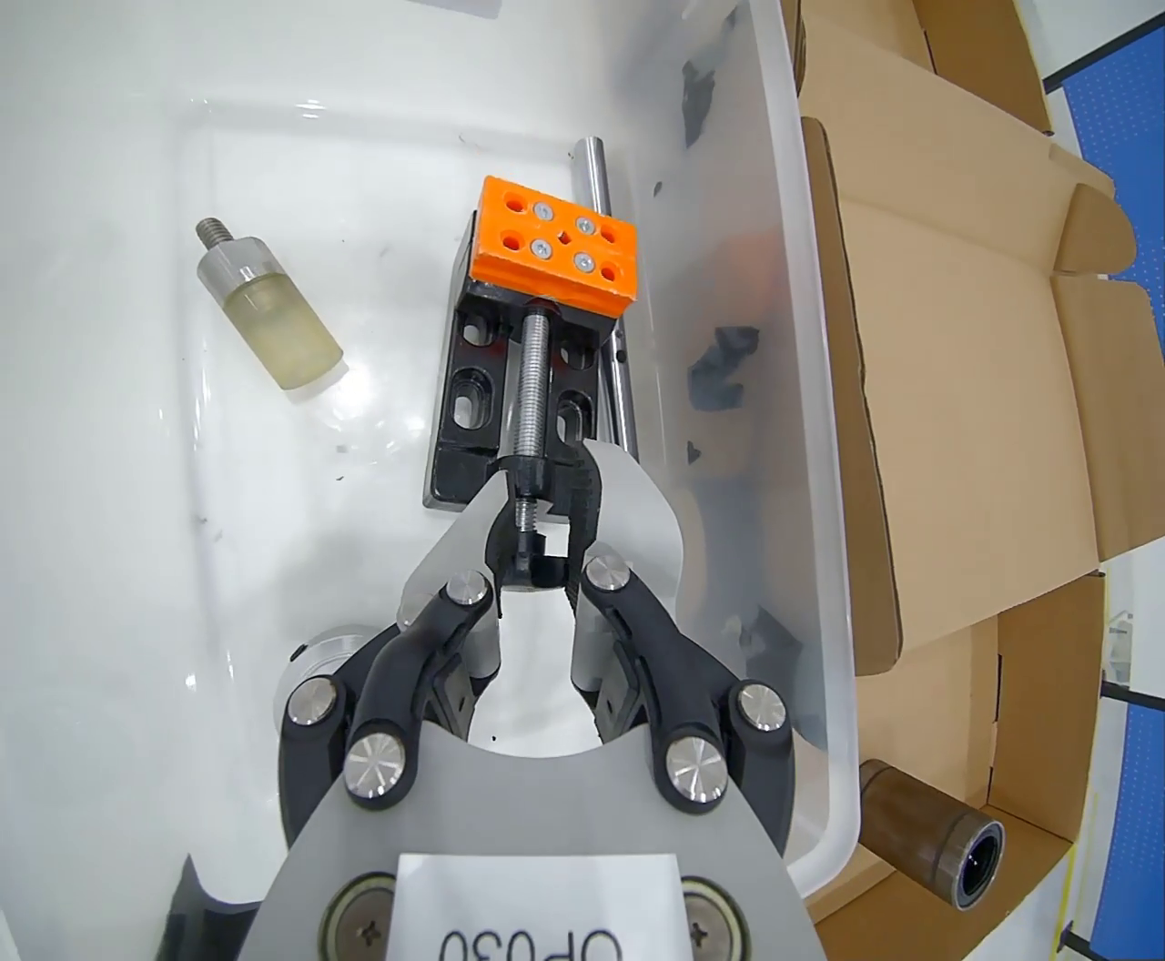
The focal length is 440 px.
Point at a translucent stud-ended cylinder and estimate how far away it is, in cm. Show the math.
Location: (273, 317)
Endpoints: (202, 220), (319, 381)
Span in pixels = sqrt((319 - 202)^2 + (381 - 220)^2) = 199 px
True span: about 6.4 cm
Distance from the camera = focal length * true span / span in pixels = 440 * 6.4 / 199 = 14.2 cm
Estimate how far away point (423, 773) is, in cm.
6.0
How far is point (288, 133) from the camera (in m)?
0.17
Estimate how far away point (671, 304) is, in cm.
17.6
